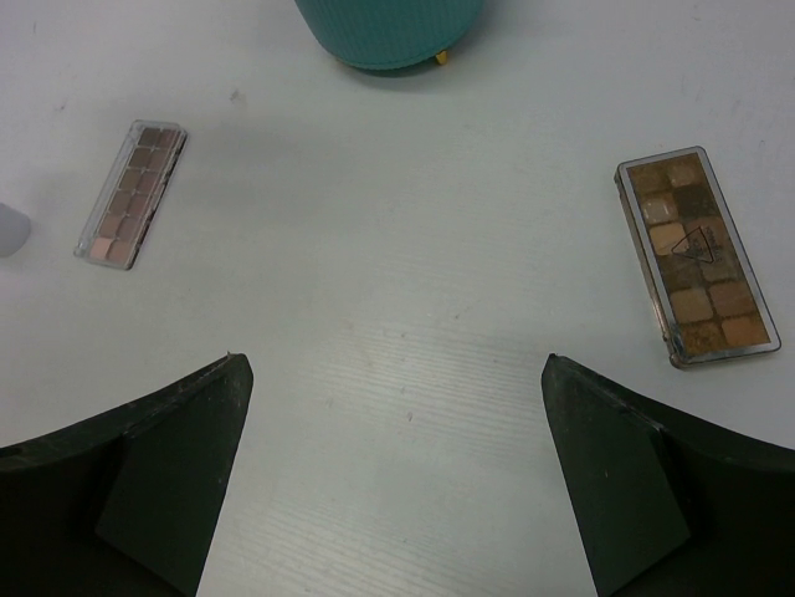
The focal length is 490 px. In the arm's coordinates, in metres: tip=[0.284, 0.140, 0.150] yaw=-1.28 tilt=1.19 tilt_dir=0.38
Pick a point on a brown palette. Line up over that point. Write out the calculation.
Brown palette: at (696, 259)
Going straight down, the gripper lands at: (457, 413)
Error right in the picture ≈ 0.141 m
Error up in the picture ≈ 0.082 m
Picture right, in the arm's axes = (cos(yaw), sin(yaw)) = (cos(-1.28), sin(-1.28)) = (0.287, -0.958)
Picture up, in the arm's axes = (-sin(yaw), cos(yaw)) = (0.958, 0.287)
Move = error right * picture right + error up * picture up = 0.141 * (0.287, -0.958) + 0.082 * (0.958, 0.287) = (0.119, -0.112) m
Goal = tip + move = (0.284, 0.140) + (0.119, -0.112) = (0.403, 0.028) m
Length of the move = sqrt(0.119^2 + (-0.112)^2) = 0.163 m
Already lined up (within 0.02 m)? 0.163 >= 0.02, so no
